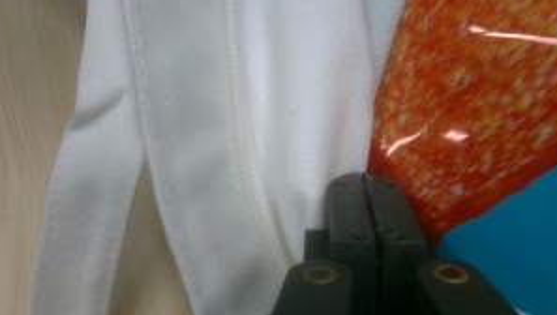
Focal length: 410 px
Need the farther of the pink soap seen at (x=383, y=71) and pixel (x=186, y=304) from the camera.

I don't see the pink soap anywhere in the frame.

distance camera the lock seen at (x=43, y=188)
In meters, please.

I don't see the lock anywhere in the frame.

Check whether the camera can see an orange speckled packet.

Yes

